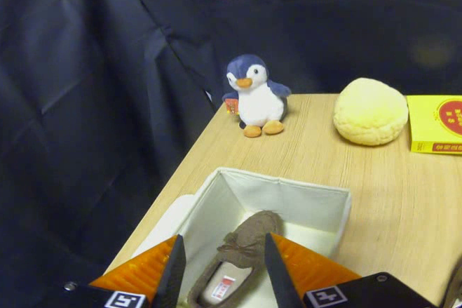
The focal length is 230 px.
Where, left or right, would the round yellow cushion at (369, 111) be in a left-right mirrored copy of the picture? left
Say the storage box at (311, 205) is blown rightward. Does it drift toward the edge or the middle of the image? the edge
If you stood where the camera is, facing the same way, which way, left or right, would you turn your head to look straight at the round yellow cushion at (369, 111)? right
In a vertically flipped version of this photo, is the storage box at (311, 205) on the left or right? right
